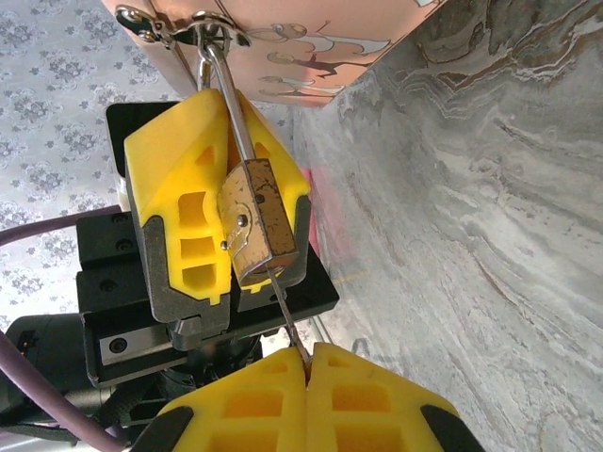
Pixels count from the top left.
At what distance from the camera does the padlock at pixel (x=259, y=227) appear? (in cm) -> 8.0 cm.
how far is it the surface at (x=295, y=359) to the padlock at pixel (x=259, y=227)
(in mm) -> Looks like 31 mm.
